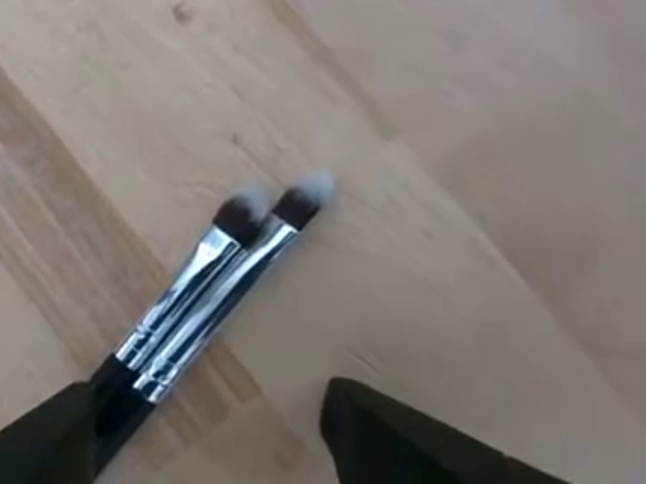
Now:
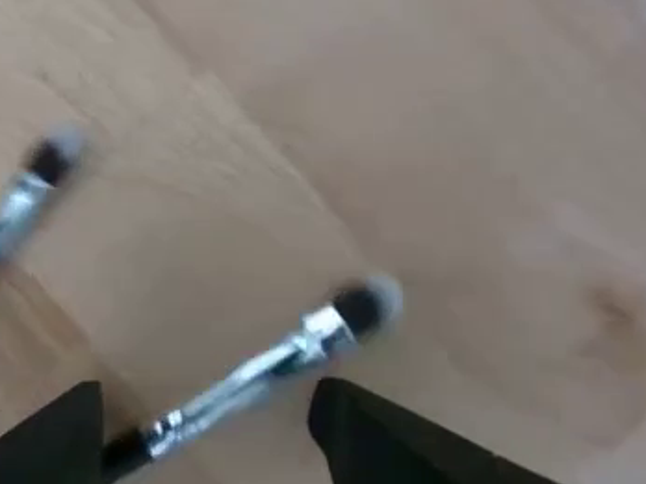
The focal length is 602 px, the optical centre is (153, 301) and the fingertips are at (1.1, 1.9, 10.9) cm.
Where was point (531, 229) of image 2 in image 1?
out of view
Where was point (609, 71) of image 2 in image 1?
out of view
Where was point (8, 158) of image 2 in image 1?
[199, 218]
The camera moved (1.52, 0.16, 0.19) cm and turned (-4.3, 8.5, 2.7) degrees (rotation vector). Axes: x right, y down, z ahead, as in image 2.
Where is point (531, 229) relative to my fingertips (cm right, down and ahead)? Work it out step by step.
In image 1: out of view, so can't triangulate
Estimated depth ≈ 9.9 cm
Right of the camera = (x - centre x) * depth / focal length = (531 - 153) * 9.9 / 602 = 6.2 cm
Down from the camera = (y - centre y) * depth / focal length = (229 - 301) * 9.9 / 602 = -1.2 cm
From the fingertips = (right, down, depth) - fingertips = (6.2, -1.2, 9.9) - (1.1, 1.9, 10.9) = (5.1, -3.1, -1.0) cm
Between the fingers? no
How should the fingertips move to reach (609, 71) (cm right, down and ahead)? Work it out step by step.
In image 1: out of view, so can't triangulate
Estimated depth ≈ 9.6 cm
Right of the camera = (x - centre x) * depth / focal length = (609 - 153) * 9.6 / 602 = 7.3 cm
Down from the camera = (y - centre y) * depth / focal length = (71 - 301) * 9.6 / 602 = -3.7 cm
From the fingertips = (right, down, depth) - fingertips = (7.3, -3.7, 9.6) - (1.1, 1.9, 10.9) = (6.2, -5.6, -1.3) cm
Between the fingers? no
